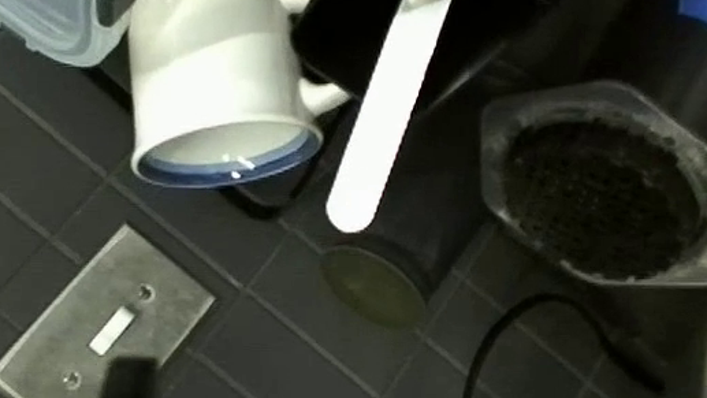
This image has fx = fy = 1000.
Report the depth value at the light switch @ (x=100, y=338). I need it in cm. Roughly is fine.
51 cm
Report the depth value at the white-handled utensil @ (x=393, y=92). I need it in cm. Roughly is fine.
35 cm
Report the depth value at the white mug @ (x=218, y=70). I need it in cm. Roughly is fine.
45 cm
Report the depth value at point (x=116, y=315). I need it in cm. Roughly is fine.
51 cm
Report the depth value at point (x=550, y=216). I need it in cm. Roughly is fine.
39 cm
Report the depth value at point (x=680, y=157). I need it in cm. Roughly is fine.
35 cm
